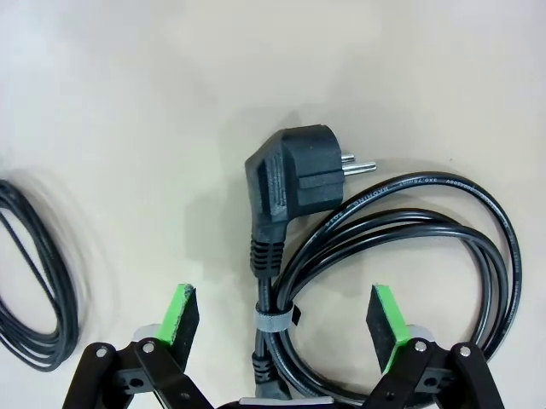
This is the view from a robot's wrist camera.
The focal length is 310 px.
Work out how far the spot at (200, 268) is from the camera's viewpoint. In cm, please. 16.1 centimetres
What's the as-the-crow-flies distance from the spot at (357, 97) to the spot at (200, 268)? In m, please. 0.119 metres
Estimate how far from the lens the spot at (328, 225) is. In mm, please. 140 millimetres
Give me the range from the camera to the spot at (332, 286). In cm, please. 15.7 centimetres
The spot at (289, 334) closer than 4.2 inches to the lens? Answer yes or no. no
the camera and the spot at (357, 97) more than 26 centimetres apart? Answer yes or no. no
